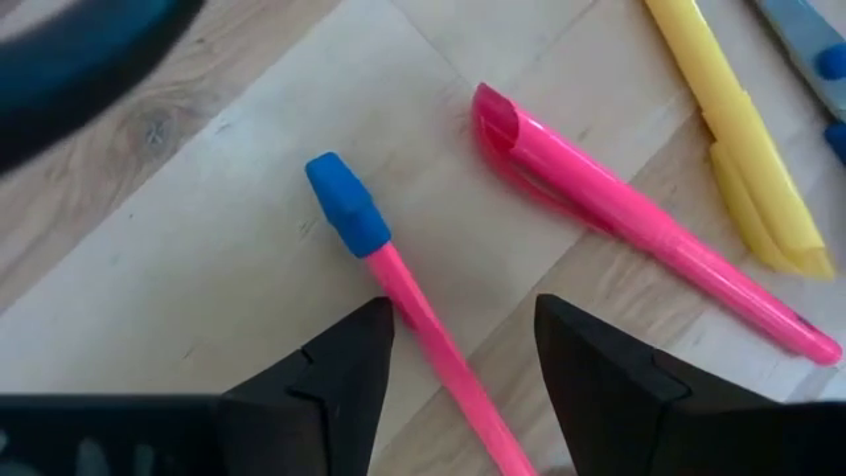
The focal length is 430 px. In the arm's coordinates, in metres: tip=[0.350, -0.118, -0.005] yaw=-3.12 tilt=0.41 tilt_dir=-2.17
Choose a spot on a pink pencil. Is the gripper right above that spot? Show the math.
Pink pencil: at (397, 284)
Going straight down, the gripper lands at: (459, 313)
Offset right in the picture ≈ -0.018 m
Offset up in the picture ≈ 0.008 m
Picture right, in the arm's axes = (cos(yaw), sin(yaw)) = (cos(-3.12), sin(-3.12)) = (-1.000, -0.022)
Picture up, in the arm's axes = (-sin(yaw), cos(yaw)) = (0.022, -1.000)
Move = offset right × picture right + offset up × picture up = -0.018 × (-1.000, -0.022) + 0.008 × (0.022, -1.000) = (0.018, -0.008) m
New position = tip + move = (0.350, -0.118) + (0.018, -0.008) = (0.368, -0.126) m
Distance to move = √(0.018² + (-0.008)²) = 0.01970 m
Lined up (within 0.02 m)? 0.01970 < 0.02, so yes
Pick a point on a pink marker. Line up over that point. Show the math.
Pink marker: at (635, 217)
Going straight down, the gripper lands at: (459, 313)
Offset right in the picture ≈ 0.046 m
Offset up in the picture ≈ 0.025 m
Picture right, in the arm's axes = (cos(yaw), sin(yaw)) = (cos(-3.12), sin(-3.12)) = (-1.000, -0.022)
Picture up, in the arm's axes = (-sin(yaw), cos(yaw)) = (0.022, -1.000)
Move = offset right × picture right + offset up × picture up = 0.046 × (-1.000, -0.022) + 0.025 × (0.022, -1.000) = (-0.045, -0.026) m
New position = tip + move = (0.350, -0.118) + (-0.045, -0.026) = (0.305, -0.144) m
Distance to move = √((-0.045)² + (-0.026)²) = 0.052 m
Already lined up (within 0.02 m)? 0.052 ≥ 0.02, so no
